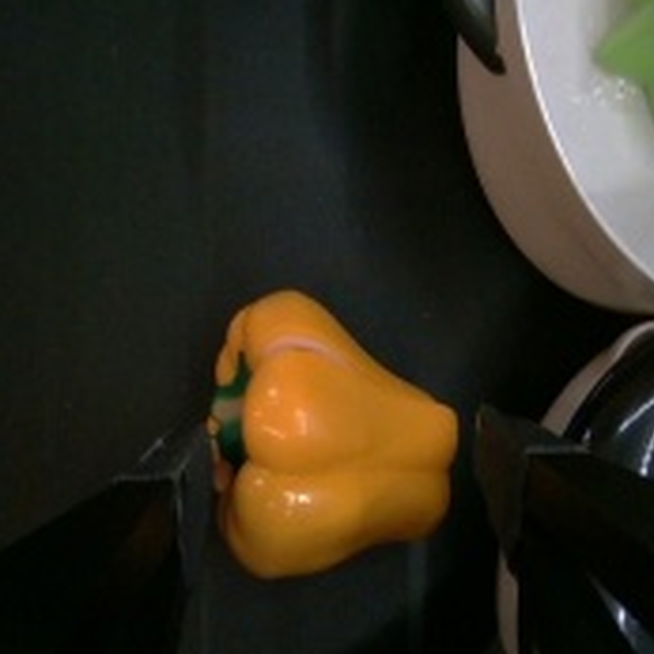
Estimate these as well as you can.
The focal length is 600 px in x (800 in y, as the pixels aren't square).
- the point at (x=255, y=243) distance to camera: 18.6 cm
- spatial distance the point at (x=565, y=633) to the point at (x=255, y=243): 11.9 cm
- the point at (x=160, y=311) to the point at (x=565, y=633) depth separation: 7.0 cm
